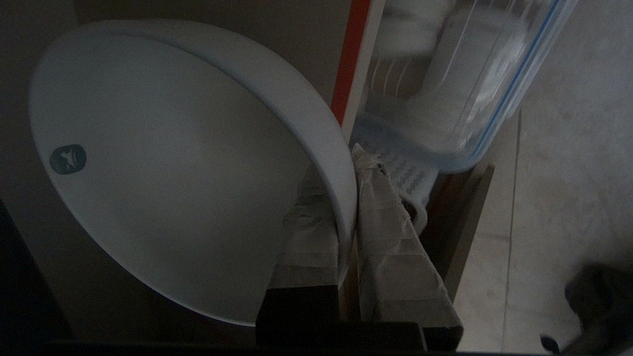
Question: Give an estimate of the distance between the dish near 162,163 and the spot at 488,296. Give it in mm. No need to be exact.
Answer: About 835 mm.

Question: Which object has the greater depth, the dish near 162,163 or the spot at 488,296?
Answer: The spot at 488,296.

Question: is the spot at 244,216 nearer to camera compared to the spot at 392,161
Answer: Yes.

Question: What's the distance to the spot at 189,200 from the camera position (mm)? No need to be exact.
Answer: About 151 mm.

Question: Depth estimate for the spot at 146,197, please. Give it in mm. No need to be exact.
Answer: About 149 mm.

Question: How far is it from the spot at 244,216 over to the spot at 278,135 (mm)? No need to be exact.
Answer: About 42 mm.

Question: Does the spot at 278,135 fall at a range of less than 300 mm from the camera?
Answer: Yes.

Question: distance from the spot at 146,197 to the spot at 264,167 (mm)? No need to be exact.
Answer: About 57 mm.

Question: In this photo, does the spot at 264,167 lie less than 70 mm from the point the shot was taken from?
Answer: No.

